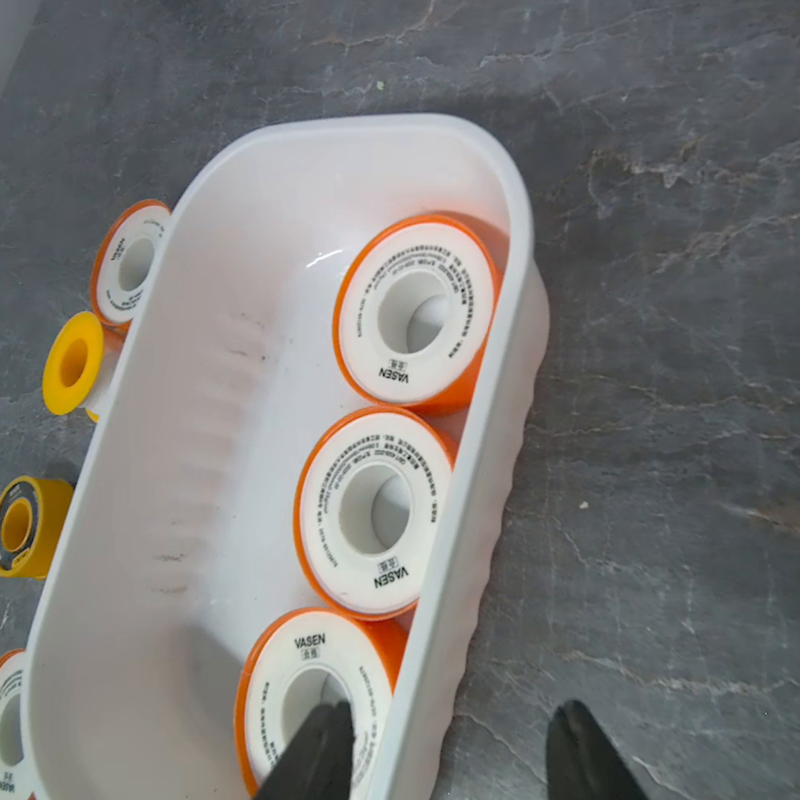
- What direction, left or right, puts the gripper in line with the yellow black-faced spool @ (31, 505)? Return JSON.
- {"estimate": "left"}
